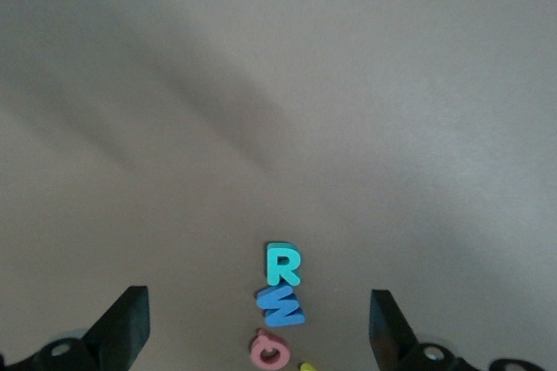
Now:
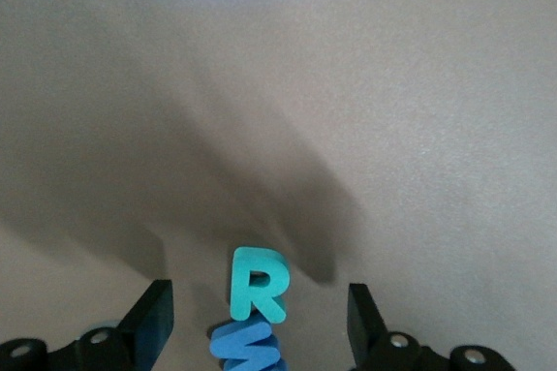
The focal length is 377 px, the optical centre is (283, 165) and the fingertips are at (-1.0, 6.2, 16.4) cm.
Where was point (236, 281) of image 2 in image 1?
[270, 262]
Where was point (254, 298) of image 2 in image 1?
[281, 272]
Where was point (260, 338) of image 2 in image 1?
[285, 295]
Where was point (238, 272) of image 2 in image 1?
[270, 257]
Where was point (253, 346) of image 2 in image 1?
[282, 300]
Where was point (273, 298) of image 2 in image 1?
[292, 271]
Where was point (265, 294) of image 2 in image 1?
[287, 269]
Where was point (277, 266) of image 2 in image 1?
[293, 253]
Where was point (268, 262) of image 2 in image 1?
[288, 251]
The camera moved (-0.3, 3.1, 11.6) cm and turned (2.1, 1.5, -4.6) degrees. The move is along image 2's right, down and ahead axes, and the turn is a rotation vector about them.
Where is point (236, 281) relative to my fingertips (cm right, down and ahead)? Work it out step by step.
Same point in image 1: (270, 262)
Lens distortion: small
With the camera's turn undone = (270, 262) rotated by (-2.1, -1.5, 4.6) degrees = (252, 275)
Parallax in x = 252 - 236 = 16 px
Pixels from centre = 252 - 283 = -31 px
Depth = (focal length * move right - pixels from centre * move ahead) / parallax = (377 * (-0.3) - (-31) * 11.6) / 16 = (-113.1 - (-359.6)) / 16 = 246.5 / 16 = 15.4 cm
Right of the camera = (x - centre x) * depth / focal length = (236 - 283) * 15.4 / 377 = -1.9 cm
Down from the camera = (y - centre y) * depth / focal length = (281 - 165) * 15.4 / 377 = 4.7 cm
From the fingertips = (right, down, depth) - fingertips = (-1.9, 4.7, 15.4) - (-1.0, 6.2, 16.4) = (-0.9, -1.5, -1.0) cm
Would the fingertips close on that exact spot? maybe
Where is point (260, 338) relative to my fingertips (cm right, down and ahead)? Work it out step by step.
Same point in image 1: (285, 295)
Lens distortion: small
With the camera's turn undone = (285, 295) rotated by (-2.1, -1.5, 4.6) degrees = (264, 310)
Parallax in y = 310 - 338 = -28 px
Pixels from centre = 310 - 165 = 145 px
Depth = (focal length * move down - pixels from centre * move ahead) / parallax = (377 * 3.1 - 145 * 11.6) / (-28) = (1168.7 - 1682) / (-28) = -513.3 / (-28) = 18.3 cm
Right of the camera = (x - centre x) * depth / focal length = (260 - 283) * 18.3 / 377 = -1.1 cm
Down from the camera = (y - centre y) * depth / focal length = (338 - 165) * 18.3 / 377 = 8.4 cm
From the fingertips = (right, down, depth) - fingertips = (-1.1, 8.4, 18.3) - (-1.0, 6.2, 16.4) = (-0.1, 2.2, 1.9) cm
Would the fingertips close on that exact spot? no
